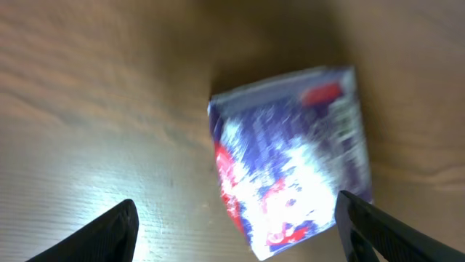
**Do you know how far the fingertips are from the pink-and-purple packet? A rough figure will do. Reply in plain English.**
Estimated at 10 centimetres.

